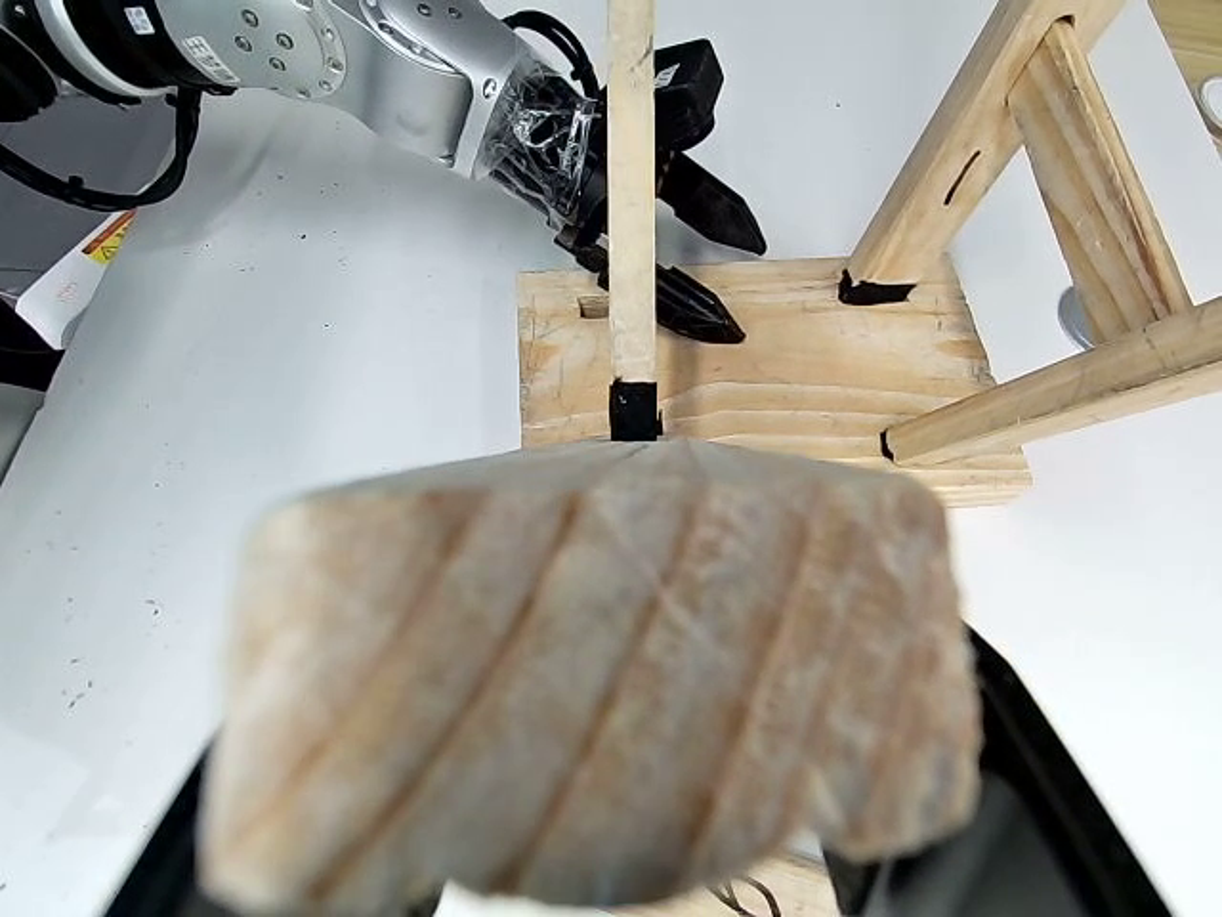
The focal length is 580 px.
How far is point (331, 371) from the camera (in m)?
0.303
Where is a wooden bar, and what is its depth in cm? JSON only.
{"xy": [1165, 363], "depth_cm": 15.8}
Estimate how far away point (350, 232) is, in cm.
33.6
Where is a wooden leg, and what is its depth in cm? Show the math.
Position in the image: (969, 142)
Opposite edges: (934, 115), (1004, 166)
Span in the image = sqrt((1004 - 934)**2 + (166 - 115)**2) = 87 px
Real span ~ 3.6 cm
Distance from the camera = focal length * real span / span in the image = 580 * 3.6 / 87 = 24.0 cm
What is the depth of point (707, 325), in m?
0.280
